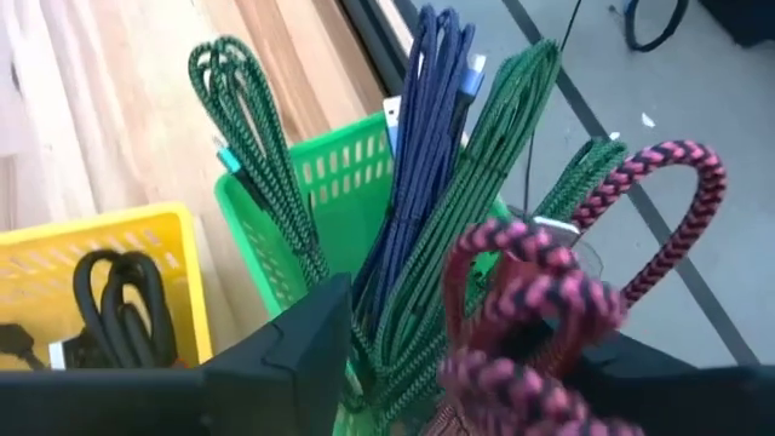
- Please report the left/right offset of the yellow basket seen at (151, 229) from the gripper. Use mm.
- Approximately 108 mm left.
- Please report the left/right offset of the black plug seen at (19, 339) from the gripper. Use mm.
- Approximately 169 mm left.
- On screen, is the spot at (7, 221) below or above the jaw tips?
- The spot at (7, 221) appears above the jaw tips in the picture.
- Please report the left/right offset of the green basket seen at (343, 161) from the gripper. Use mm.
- Approximately 32 mm left.
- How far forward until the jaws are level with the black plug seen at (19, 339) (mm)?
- 45 mm or so.
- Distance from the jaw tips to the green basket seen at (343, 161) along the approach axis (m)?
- 0.101 m forward.
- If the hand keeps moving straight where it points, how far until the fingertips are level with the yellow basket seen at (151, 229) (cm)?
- The yellow basket seen at (151, 229): 5.5 cm.
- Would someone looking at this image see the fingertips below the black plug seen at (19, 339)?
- No.
